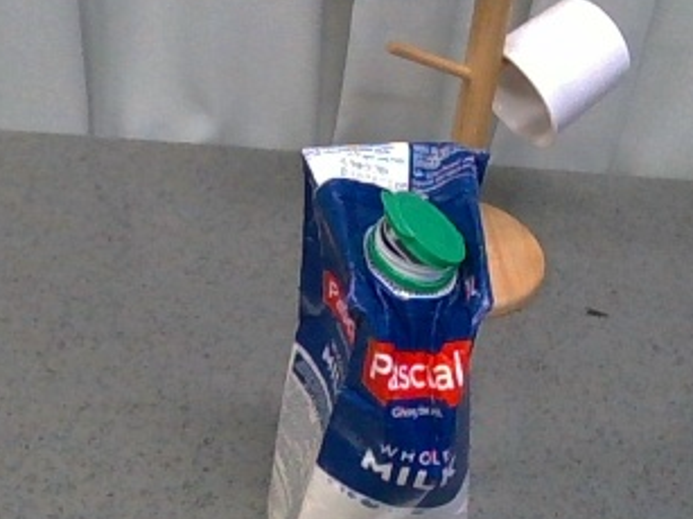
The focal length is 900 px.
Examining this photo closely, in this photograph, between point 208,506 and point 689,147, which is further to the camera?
point 689,147

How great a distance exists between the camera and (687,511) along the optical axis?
463 mm

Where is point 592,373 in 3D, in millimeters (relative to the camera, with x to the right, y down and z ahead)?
(143, 66, 541)

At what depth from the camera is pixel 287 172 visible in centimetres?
69.6

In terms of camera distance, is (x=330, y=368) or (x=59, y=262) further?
(x=59, y=262)

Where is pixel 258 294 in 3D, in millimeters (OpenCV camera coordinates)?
(-56, 22, 568)

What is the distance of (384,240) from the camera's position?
288mm

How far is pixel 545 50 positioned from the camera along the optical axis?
1.746 feet

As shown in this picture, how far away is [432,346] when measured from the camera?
0.286 m

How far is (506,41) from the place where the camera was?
1.778 ft

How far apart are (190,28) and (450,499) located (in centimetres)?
46.1

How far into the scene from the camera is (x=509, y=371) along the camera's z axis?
534 mm

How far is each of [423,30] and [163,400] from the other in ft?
1.113

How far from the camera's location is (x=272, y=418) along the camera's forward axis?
481 millimetres

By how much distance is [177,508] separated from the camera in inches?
16.79

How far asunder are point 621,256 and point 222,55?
1.066 ft

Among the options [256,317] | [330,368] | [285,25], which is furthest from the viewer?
[285,25]

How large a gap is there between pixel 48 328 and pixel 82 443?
9.6 centimetres

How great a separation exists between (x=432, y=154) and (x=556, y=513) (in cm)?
22.1

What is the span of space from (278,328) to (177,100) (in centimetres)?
24.8

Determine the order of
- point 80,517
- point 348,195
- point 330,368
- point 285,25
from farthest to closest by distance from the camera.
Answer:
point 285,25
point 80,517
point 330,368
point 348,195

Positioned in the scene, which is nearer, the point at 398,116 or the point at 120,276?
the point at 120,276

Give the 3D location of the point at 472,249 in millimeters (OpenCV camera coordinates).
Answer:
(40, -3, 293)
